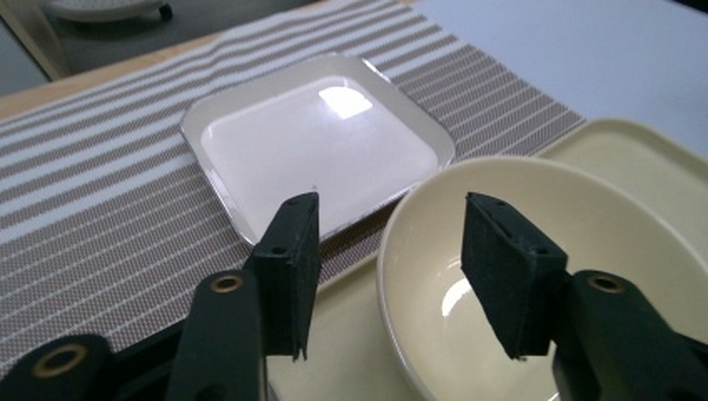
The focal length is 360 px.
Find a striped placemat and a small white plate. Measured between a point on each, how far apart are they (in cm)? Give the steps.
Striped placemat: pixel (116, 234), depth ≈ 21.4 cm
Small white plate: pixel (316, 129), depth ≈ 26.9 cm
Offset across the image ≈ 13.5 cm
Depth offset = 26.9 - 21.4 = 5.5 cm
Distance = √(offset across the image² + depth offset²) = √(13.5² + 5.5²) = 14.6 cm
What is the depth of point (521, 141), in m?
0.27
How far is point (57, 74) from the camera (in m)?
1.10
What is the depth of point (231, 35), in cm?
35.1
